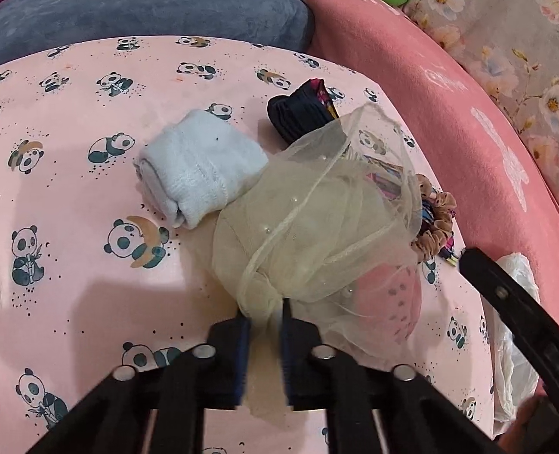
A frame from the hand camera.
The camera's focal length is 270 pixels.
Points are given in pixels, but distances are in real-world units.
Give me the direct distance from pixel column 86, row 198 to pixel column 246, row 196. approx. 98 mm
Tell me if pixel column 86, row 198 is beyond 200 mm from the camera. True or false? false
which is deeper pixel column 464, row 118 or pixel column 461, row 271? pixel column 464, row 118
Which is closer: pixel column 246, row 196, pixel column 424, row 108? pixel column 246, row 196
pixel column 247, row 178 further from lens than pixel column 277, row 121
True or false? false
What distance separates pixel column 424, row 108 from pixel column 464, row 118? approx. 75 mm
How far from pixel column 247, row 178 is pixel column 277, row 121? approx. 65 mm
